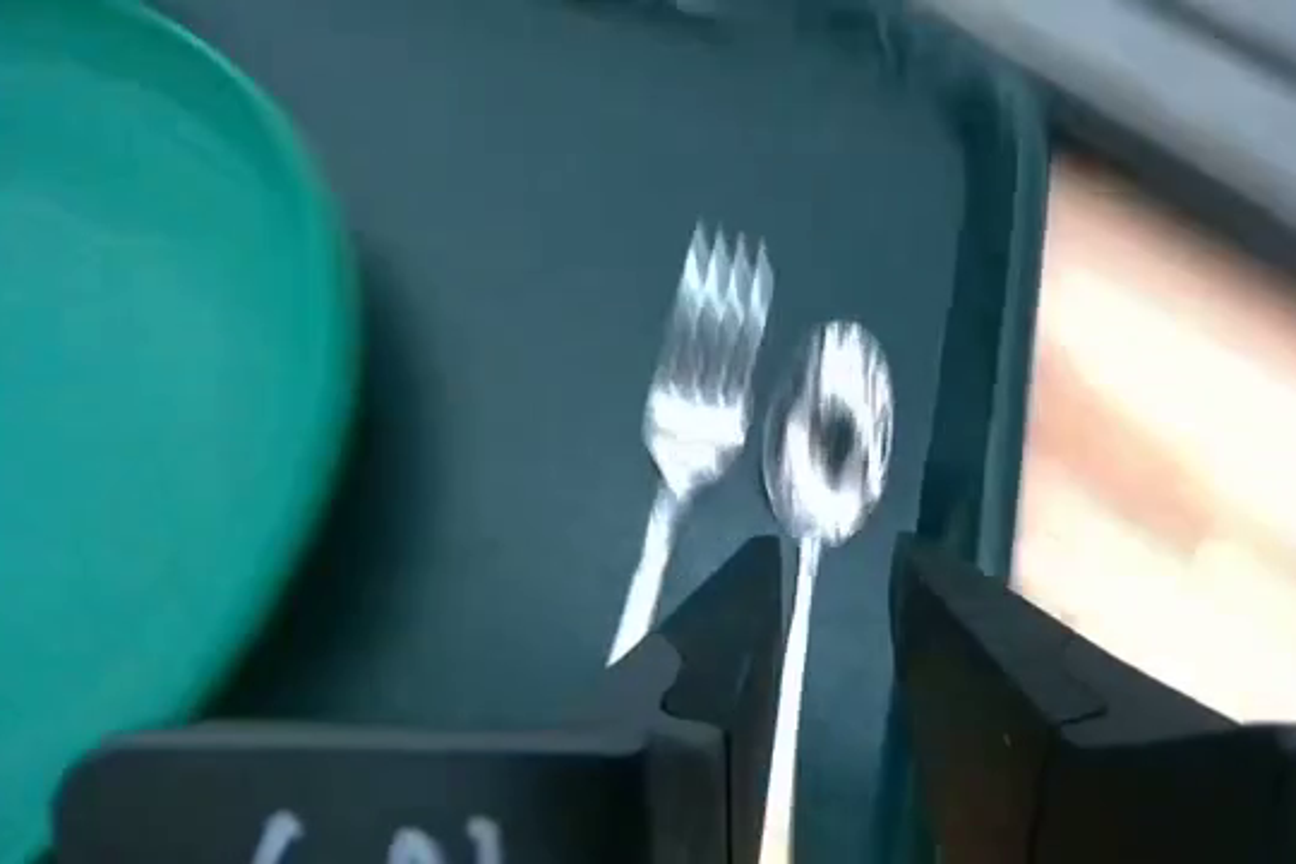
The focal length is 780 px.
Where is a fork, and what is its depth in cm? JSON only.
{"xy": [697, 394], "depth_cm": 23.4}
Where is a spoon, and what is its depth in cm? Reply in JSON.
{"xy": [831, 411], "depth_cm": 23.1}
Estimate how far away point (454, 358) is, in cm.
22.8
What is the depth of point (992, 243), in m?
0.253
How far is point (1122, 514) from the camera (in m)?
0.233
